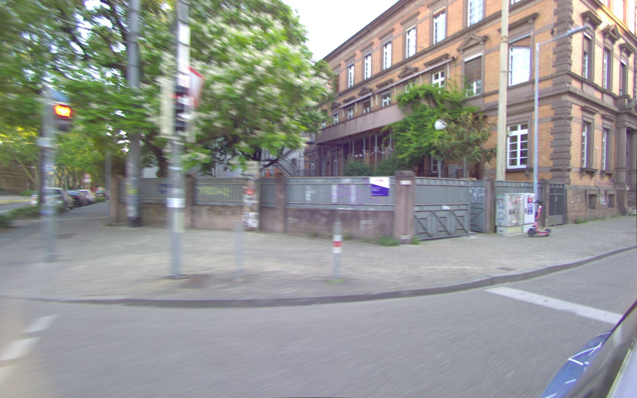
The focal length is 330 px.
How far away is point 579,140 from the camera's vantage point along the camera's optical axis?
52.7 ft

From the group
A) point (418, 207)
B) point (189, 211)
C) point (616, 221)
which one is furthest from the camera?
point (616, 221)

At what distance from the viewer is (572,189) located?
49.9 ft

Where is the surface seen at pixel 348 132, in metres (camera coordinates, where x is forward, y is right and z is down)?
(26.69, 2.77, -4.87)

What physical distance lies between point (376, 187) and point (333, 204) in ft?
4.54

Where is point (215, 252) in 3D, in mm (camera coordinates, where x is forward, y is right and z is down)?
(7666, -2299, 1276)

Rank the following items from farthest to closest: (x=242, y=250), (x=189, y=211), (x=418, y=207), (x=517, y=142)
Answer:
(x=517, y=142) → (x=189, y=211) → (x=418, y=207) → (x=242, y=250)

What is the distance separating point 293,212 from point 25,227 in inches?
426

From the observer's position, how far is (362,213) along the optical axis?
30.9 ft

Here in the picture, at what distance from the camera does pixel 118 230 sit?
1116 centimetres

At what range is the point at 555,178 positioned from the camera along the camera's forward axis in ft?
51.5

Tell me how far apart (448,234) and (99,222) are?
13560mm

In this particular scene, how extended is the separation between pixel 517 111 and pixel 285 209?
14315 millimetres

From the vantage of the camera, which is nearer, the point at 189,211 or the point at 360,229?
the point at 360,229

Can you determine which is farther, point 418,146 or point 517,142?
point 517,142

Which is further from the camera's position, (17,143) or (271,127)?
(17,143)

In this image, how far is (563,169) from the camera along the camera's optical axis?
15393 mm

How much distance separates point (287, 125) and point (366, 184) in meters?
3.60

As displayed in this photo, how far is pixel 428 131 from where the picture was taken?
58.9ft

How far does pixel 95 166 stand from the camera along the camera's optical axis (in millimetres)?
15931

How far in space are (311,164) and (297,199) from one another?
2990 centimetres

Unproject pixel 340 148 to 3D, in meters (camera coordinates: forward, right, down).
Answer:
(33.50, 2.67, -4.54)

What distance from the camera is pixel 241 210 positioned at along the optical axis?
10.9 m
